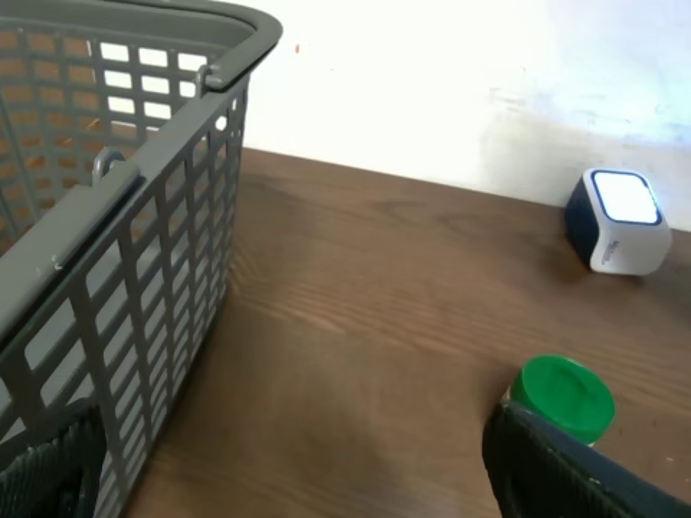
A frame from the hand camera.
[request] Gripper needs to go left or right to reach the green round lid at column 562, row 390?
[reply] Right
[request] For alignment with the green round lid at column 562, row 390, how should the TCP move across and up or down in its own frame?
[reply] 202 millimetres right; 167 millimetres down
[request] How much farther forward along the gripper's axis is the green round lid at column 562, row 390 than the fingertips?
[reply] ~196 millimetres
